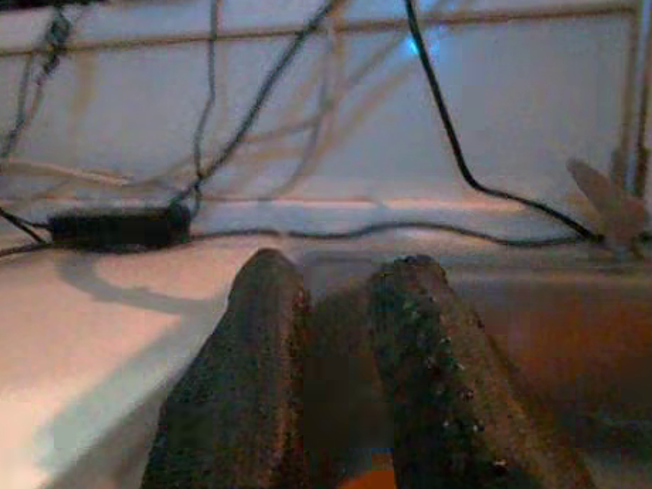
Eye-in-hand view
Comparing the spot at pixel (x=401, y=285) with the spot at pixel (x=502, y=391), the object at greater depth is the spot at pixel (x=401, y=285).
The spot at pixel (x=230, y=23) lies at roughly 52.5 centimetres from the camera.
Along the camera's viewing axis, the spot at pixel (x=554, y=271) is 45.2 centimetres out.
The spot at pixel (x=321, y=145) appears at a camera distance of 54.7 centimetres.
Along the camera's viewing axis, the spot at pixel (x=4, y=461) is 21.3 centimetres out.
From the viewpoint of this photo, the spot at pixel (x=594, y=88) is 47.7 centimetres away.
